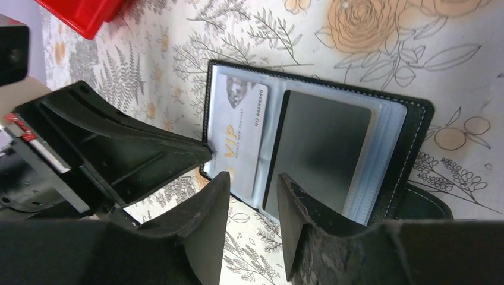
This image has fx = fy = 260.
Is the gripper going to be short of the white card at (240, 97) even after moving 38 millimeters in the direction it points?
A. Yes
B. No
A.
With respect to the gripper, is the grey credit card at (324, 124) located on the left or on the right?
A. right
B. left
A.
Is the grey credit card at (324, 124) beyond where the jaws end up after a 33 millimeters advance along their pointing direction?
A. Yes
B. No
B.
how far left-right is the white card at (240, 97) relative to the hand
9 millimeters to the left.
